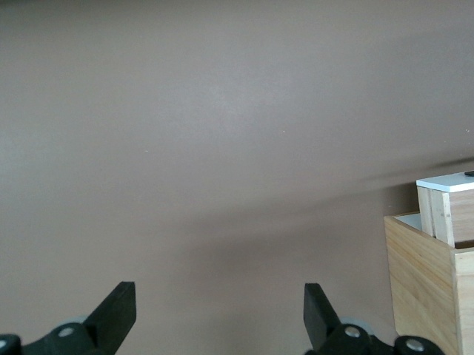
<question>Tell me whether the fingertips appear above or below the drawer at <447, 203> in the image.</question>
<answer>Below</answer>
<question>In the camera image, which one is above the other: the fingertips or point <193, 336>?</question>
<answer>The fingertips</answer>
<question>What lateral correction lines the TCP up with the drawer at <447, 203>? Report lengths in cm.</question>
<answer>Right 30.6 cm</answer>
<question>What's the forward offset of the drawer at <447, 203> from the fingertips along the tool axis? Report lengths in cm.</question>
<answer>24.2 cm</answer>
